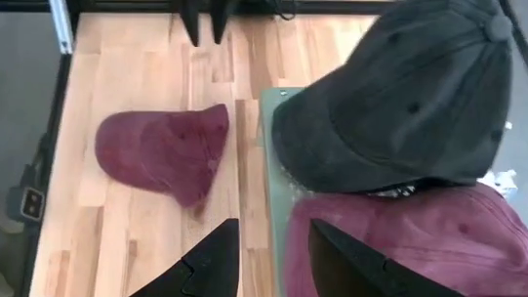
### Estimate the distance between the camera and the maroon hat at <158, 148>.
~20.1 in.

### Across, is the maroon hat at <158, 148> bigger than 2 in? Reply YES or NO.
YES.

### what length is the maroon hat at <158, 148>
~8.0 in.

